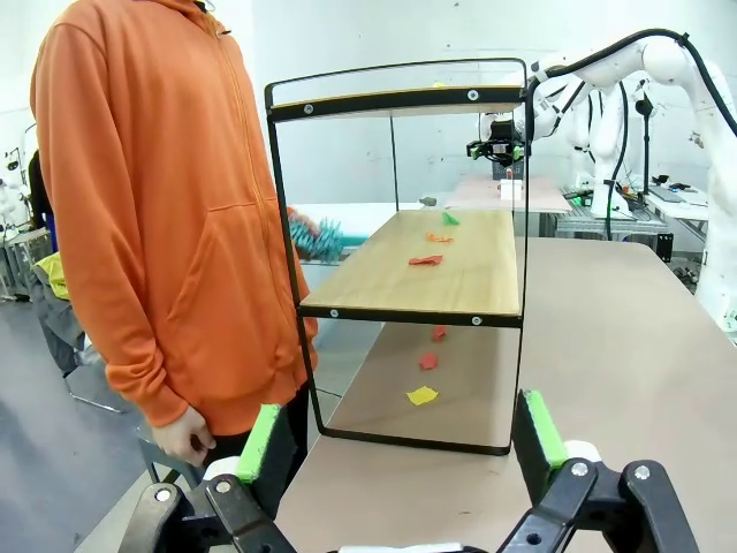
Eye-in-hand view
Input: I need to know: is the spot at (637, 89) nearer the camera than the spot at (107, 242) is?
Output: nope
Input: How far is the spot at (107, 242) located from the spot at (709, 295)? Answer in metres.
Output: 1.165 meters
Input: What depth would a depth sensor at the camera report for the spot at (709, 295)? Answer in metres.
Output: 0.772 meters
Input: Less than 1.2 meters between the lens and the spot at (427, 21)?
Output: nope
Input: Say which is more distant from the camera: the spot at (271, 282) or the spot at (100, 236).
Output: the spot at (271, 282)
